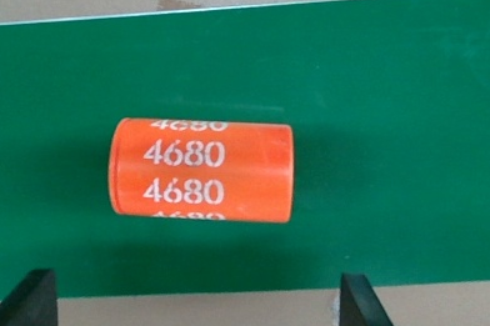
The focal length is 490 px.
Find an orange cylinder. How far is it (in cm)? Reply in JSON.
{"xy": [174, 169], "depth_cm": 20.5}
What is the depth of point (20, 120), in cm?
25.0
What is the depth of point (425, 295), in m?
0.325
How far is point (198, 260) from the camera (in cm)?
25.4
